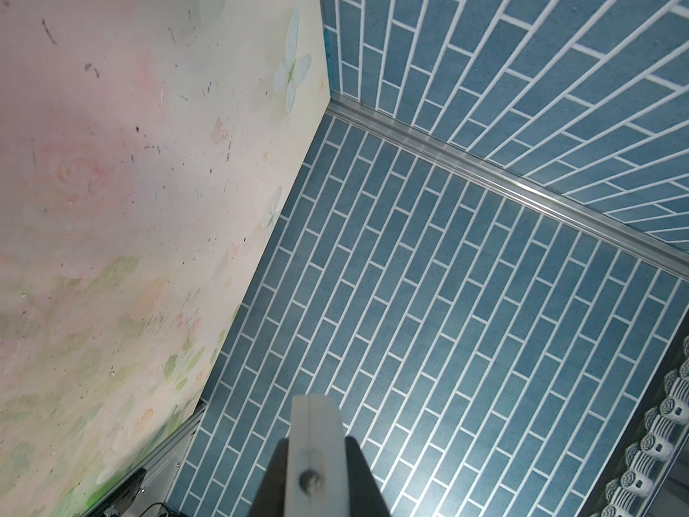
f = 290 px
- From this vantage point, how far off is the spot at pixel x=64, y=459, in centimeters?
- about 25.4 centimeters
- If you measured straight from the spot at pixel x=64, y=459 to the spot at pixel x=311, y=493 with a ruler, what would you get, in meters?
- about 0.367 meters
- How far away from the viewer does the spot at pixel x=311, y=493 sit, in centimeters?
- about 6.5 centimeters
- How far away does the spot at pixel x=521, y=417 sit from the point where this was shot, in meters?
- about 0.641 meters
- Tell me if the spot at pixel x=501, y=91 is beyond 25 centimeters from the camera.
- yep
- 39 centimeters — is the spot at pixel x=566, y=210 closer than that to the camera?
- nope
